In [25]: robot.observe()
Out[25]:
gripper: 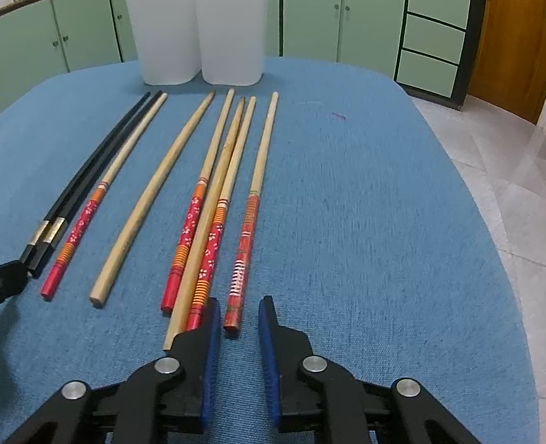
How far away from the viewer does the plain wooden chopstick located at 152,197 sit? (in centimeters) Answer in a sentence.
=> The z-distance from the camera to the plain wooden chopstick located at 152,197 is 16.6 centimetres.
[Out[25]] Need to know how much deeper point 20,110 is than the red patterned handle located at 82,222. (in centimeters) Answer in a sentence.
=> How much farther point 20,110 is than the red patterned handle located at 82,222 from the camera: 15.1 centimetres.
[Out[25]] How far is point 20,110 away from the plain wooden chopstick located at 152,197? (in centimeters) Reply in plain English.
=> Straight-line distance, point 20,110 to the plain wooden chopstick located at 152,197: 34.9 centimetres.
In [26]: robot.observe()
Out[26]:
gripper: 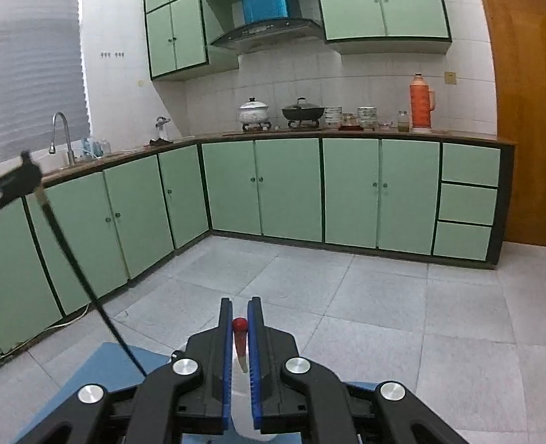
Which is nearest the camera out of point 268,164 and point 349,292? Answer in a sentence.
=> Of point 268,164 and point 349,292, the camera is closer to point 349,292.
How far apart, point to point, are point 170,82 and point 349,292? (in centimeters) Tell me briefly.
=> As the crow flies, point 170,82 to point 349,292 is 232.4 centimetres.
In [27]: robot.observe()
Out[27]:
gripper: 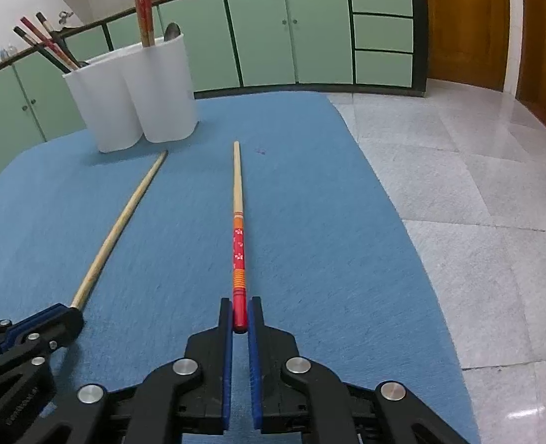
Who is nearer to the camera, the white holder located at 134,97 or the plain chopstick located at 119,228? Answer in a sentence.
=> Between the plain chopstick located at 119,228 and the white holder located at 134,97, the nearer to the camera turns out to be the plain chopstick.
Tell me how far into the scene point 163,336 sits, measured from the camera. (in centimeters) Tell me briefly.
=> Point 163,336 has a depth from the camera of 15.7 centimetres.
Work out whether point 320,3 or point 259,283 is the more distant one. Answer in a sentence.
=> Comparing point 320,3 with point 259,283, the object at greater depth is point 320,3.
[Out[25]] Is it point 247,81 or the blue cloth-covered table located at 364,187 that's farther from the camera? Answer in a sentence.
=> Out of point 247,81 and the blue cloth-covered table located at 364,187, the one further from the camera is point 247,81.
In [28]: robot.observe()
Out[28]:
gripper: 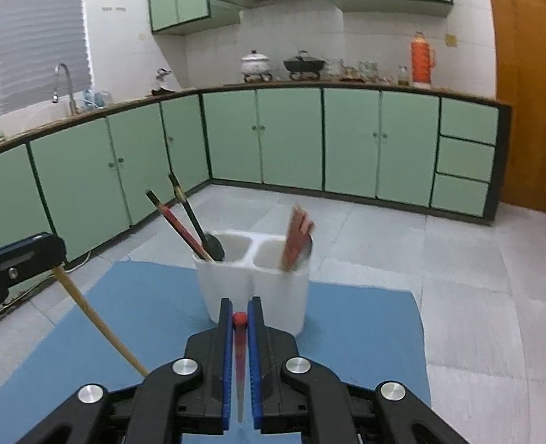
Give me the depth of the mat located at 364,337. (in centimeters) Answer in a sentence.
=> From where the picture was taken, the mat located at 364,337 is about 39.1 centimetres away.
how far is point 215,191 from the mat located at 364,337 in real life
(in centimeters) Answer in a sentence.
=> Between the mat located at 364,337 and point 215,191, the distance is 201.0 centimetres.
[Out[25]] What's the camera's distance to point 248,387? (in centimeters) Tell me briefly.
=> Measured from the camera, point 248,387 is 10.1 centimetres away.
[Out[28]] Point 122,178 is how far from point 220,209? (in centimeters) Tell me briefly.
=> The distance separating point 220,209 and point 122,178 is roughly 67.1 centimetres.
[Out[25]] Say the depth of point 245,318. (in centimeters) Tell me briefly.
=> The depth of point 245,318 is 12.1 centimetres.
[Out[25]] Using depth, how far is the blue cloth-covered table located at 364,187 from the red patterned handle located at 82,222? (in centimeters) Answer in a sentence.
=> The distance separating the blue cloth-covered table located at 364,187 and the red patterned handle located at 82,222 is roughly 17.1 centimetres.
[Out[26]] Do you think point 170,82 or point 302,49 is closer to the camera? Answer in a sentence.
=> Looking at point 170,82 and point 302,49, the camera sits closer to point 302,49.
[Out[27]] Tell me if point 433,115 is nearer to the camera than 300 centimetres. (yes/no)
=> yes
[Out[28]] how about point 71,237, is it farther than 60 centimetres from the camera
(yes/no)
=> yes
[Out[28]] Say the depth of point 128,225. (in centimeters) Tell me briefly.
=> Point 128,225 lies at roughly 167.6 centimetres from the camera.
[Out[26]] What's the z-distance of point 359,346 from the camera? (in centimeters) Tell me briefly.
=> Point 359,346 lies at roughly 115.9 centimetres from the camera.
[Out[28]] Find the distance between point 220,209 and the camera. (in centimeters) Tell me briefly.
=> The z-distance from the camera to point 220,209 is 198.4 centimetres.
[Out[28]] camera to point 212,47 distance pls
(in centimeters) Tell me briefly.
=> Measured from the camera, point 212,47 is 243.2 centimetres away.
